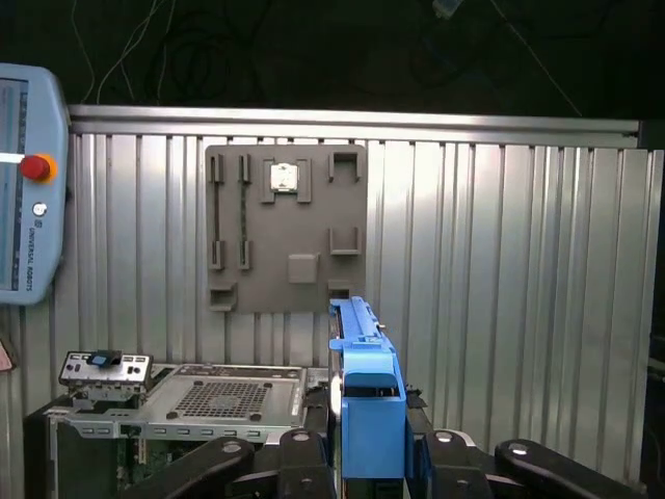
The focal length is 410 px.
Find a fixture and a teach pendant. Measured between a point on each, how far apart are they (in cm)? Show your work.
Fixture: at (286, 230), depth ≈ 53.3 cm
Teach pendant: at (26, 208), depth ≈ 50.0 cm
Gap in the image plane ≈ 31.8 cm
Depth gap = 53.3 - 50.0 = 3.3 cm
Straight-line distance = √(gap in the image plane² + depth gap²) = √(31.8² + 3.3²) = 32.0 cm
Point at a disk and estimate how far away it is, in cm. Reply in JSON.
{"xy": [364, 395], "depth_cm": 13.6}
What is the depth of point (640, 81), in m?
1.314
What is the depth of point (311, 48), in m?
1.300
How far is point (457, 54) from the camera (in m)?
1.305
